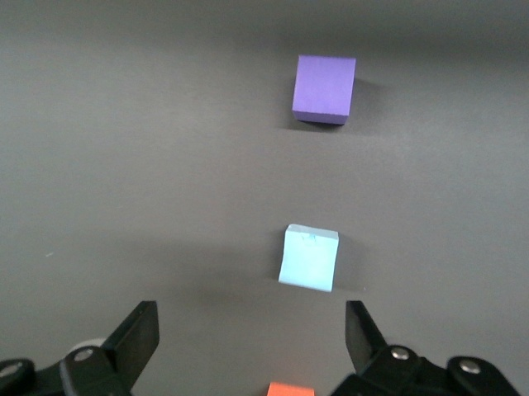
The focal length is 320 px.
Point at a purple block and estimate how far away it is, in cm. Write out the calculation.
Location: (323, 89)
Opposite edges: (294, 86), (352, 92)
Span in pixels = sqrt((352 - 294)^2 + (92 - 86)^2) = 58 px
Actual span: about 6.2 cm
Depth = focal length * actual span / span in pixels = 320 * 6.2 / 58 = 34.2 cm
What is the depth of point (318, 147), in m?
0.41
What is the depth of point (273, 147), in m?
0.42
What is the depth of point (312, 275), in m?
0.36
